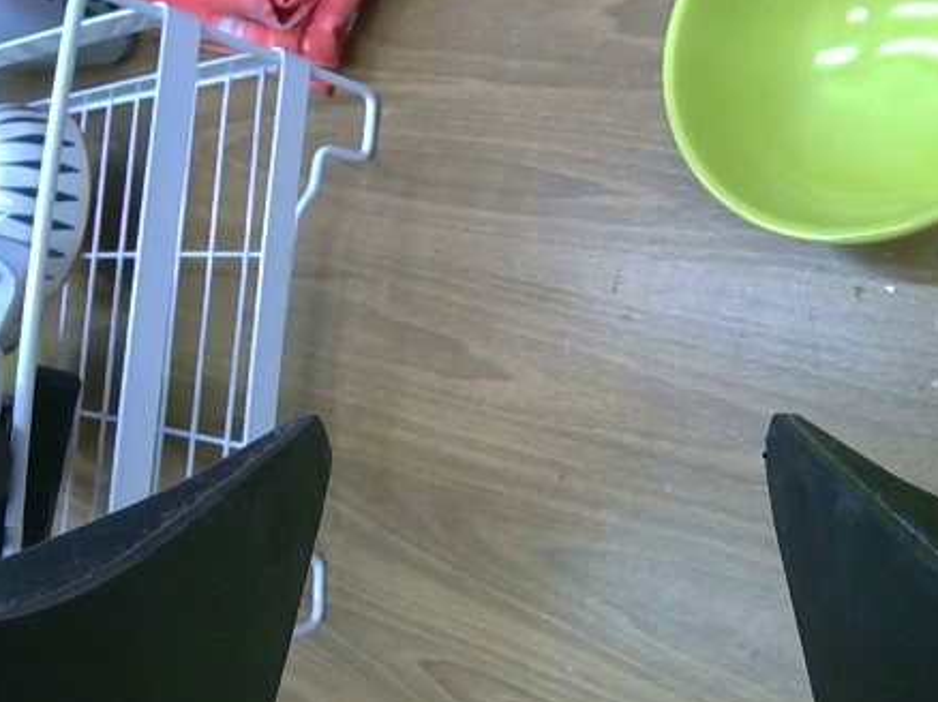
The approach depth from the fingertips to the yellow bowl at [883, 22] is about 13.8 cm.
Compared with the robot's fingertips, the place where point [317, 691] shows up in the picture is lower.
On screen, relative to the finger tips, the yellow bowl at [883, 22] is higher.
